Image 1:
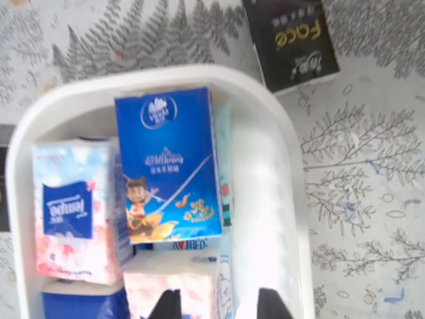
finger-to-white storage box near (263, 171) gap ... 11.4 cm
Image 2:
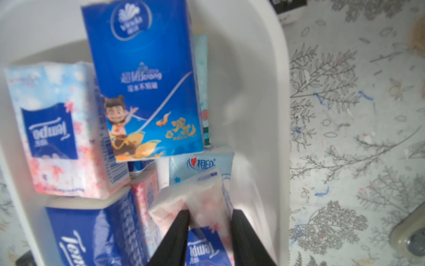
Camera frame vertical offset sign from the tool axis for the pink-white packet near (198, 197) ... up
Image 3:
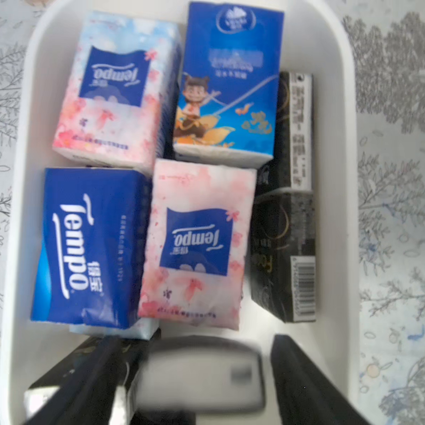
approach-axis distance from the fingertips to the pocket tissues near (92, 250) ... 3.1 cm
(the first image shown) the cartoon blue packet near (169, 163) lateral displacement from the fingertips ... 2.6 cm left
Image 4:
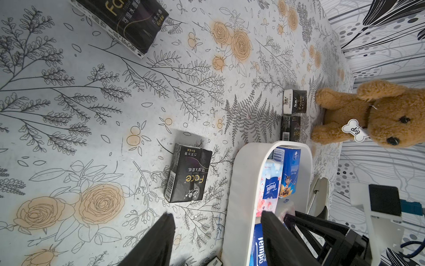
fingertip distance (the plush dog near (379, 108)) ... 43.7 cm
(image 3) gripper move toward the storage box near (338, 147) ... 6.9 cm right; 6.2 cm up; 5.6 cm forward
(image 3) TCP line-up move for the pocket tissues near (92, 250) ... 5.1 cm left; 2.2 cm up
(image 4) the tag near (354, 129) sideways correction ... 34.2 cm right
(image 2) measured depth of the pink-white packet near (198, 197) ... 8.6 cm
